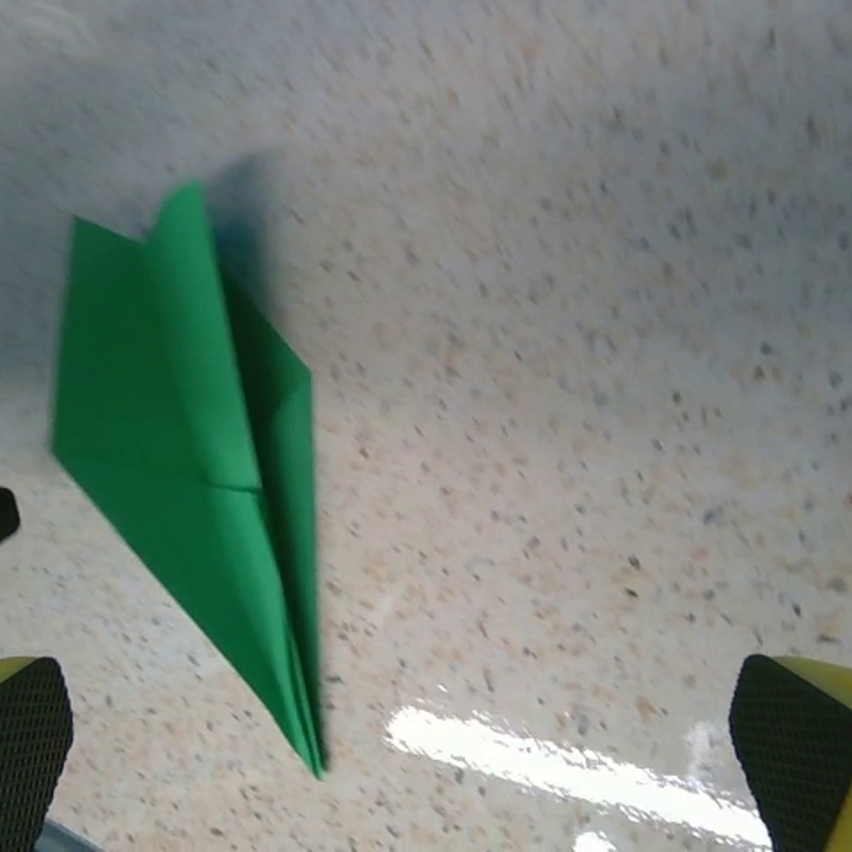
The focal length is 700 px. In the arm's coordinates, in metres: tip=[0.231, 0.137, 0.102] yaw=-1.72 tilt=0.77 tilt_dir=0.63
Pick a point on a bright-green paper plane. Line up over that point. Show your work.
Bright-green paper plane: pixel (183, 400)
Where the gripper would land: (614, 589)
Error right in the picture ≈ -0.136 m
Error up in the picture ≈ 0.054 m
Picture right, in the arm's axes = (cos(yaw), sin(yaw)) = (cos(-1.72), sin(-1.72)) = (-0.149, -0.989)
Picture up, in the arm's axes = (-sin(yaw), cos(yaw)) = (0.989, -0.149)
Move = error right · picture right + error up · picture up = -0.136 · (-0.149, -0.989) + 0.054 · (0.989, -0.149) = (0.074, 0.126) m
New position = tip + move = (0.231, 0.137) + (0.074, 0.126) = (0.305, 0.263) m
Distance to move = √(0.074² + 0.126²) = 0.146 m
Lined up before the move (within 0.02 m)? 0.146 ≥ 0.02, so no
